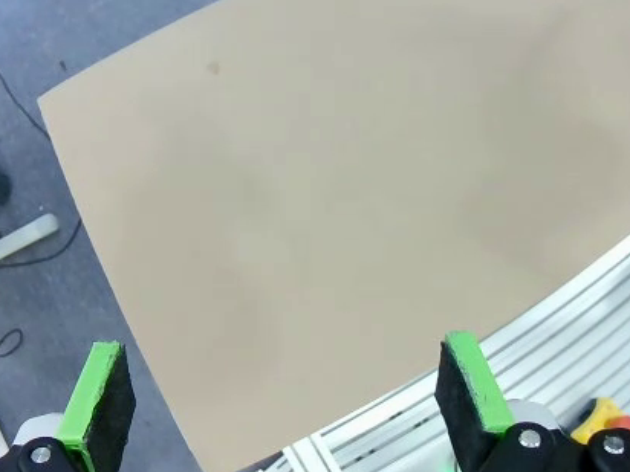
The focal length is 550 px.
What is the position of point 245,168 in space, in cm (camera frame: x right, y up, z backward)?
(-9.1, 8.8, -72.4)

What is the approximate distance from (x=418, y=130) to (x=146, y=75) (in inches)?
15.49

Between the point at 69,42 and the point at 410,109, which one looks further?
the point at 69,42

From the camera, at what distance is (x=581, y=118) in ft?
2.42

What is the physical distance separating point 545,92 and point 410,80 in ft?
0.67

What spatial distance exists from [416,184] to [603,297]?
39.8 centimetres

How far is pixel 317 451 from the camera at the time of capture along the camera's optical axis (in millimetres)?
789

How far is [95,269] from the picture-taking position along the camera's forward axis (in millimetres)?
1603

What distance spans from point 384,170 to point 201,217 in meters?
0.25

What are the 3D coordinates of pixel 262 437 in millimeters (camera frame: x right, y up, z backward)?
(-63, -251, -657)

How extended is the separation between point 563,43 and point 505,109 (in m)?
0.16

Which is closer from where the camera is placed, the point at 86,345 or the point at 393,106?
the point at 393,106

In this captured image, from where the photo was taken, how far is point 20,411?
1.51 meters

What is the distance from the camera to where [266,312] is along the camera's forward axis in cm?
68.8

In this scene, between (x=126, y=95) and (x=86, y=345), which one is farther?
(x=86, y=345)

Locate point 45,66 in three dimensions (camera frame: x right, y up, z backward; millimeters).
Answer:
(-940, 585, -1716)

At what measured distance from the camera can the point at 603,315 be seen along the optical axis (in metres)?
0.82

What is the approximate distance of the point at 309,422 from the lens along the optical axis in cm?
66.2

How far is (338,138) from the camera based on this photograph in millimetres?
732

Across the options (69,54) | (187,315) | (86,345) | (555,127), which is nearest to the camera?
(187,315)

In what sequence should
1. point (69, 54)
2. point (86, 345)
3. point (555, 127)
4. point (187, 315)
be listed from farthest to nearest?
point (69, 54) → point (86, 345) → point (555, 127) → point (187, 315)

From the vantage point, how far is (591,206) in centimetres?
71.3

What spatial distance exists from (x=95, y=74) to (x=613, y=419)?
93.4 centimetres
